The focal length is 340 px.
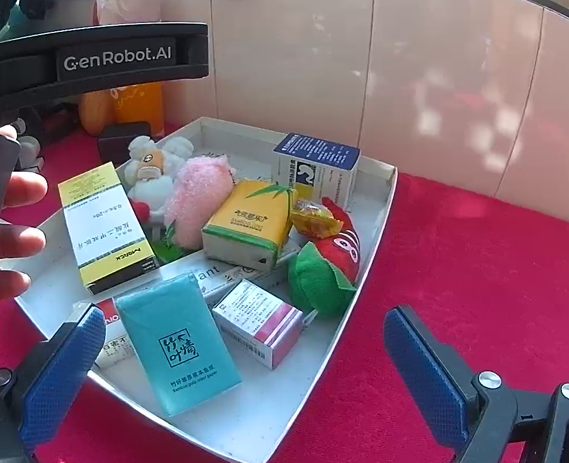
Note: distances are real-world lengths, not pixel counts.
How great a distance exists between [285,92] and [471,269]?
29.2 cm

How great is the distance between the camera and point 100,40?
0.07 metres

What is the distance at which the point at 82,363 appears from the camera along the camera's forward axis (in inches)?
3.27

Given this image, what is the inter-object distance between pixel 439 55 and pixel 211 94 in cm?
29.8

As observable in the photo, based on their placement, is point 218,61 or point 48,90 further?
point 218,61

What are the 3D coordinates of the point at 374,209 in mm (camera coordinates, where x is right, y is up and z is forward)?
(93, 21, 339)

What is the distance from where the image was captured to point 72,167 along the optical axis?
0.38m

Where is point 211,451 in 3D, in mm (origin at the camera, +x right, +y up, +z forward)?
(-31, -106, 135)

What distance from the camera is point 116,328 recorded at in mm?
195

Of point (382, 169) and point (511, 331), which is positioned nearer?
point (511, 331)

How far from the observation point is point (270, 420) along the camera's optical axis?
0.606 ft

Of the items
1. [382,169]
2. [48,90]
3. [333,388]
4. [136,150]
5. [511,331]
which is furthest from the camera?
[382,169]

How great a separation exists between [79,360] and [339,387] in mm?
169

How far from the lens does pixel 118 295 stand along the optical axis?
20.9 cm

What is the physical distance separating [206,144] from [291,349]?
11.45 inches

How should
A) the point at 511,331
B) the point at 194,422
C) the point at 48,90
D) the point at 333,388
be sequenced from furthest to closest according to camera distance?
the point at 511,331 → the point at 333,388 → the point at 194,422 → the point at 48,90

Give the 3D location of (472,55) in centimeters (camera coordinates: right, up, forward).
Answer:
(21.3, 18.7, 29.3)

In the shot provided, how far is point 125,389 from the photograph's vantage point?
0.19 meters

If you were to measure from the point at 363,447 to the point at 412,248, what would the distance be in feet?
0.62

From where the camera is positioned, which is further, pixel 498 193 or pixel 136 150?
pixel 498 193

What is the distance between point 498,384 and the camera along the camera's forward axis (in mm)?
68

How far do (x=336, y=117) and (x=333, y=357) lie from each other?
0.937 ft

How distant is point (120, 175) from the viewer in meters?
0.31
